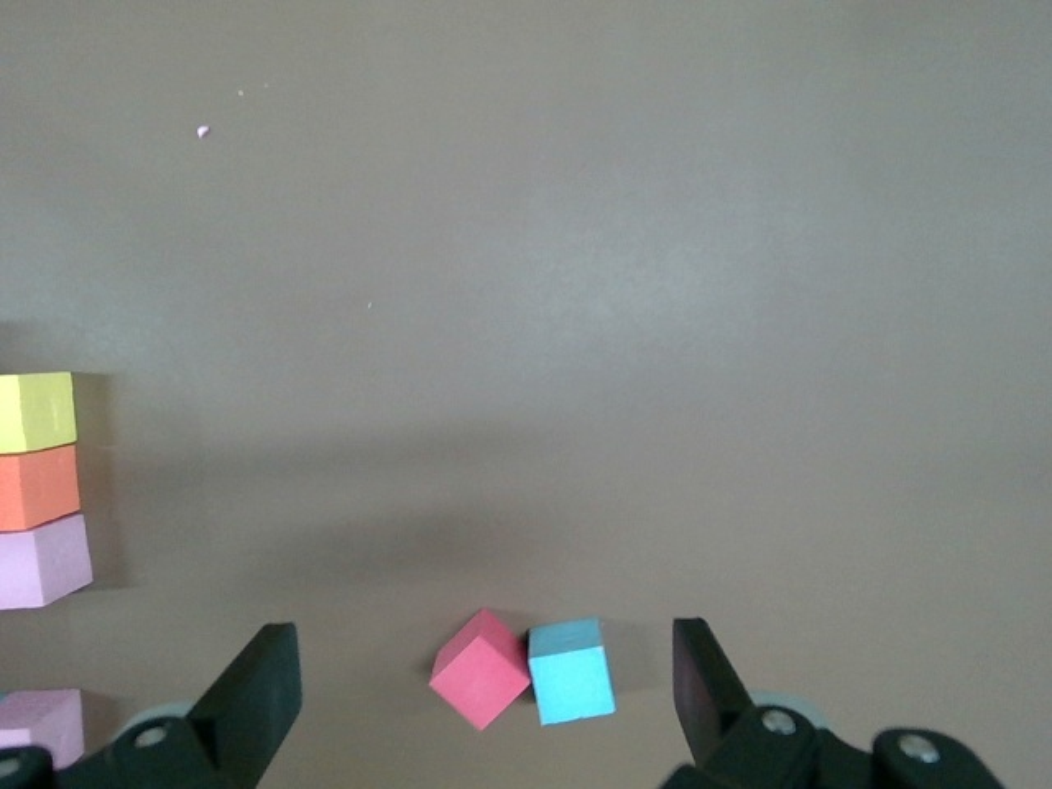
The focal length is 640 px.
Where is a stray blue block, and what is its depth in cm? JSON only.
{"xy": [567, 653], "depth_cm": 52.2}
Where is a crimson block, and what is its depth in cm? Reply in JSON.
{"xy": [480, 674], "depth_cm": 51.7}
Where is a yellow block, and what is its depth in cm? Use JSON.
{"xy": [38, 419], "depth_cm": 51.5}
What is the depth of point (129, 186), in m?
0.541
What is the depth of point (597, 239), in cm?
54.8
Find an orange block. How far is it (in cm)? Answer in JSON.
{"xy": [38, 480], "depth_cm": 51.7}
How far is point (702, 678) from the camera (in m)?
0.122
